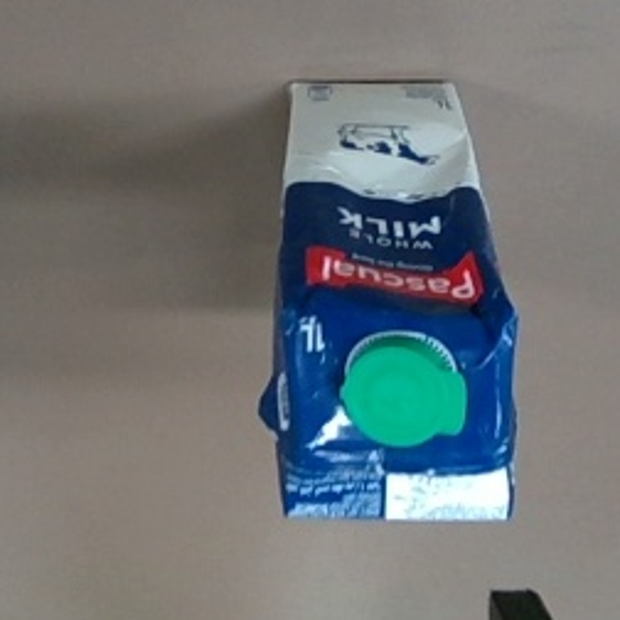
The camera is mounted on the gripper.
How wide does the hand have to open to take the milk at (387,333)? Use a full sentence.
Width-wise, the milk at (387,333) comes in at 0.068 meters.
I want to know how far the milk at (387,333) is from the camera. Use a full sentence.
The z-distance from the camera to the milk at (387,333) is 0.271 meters.
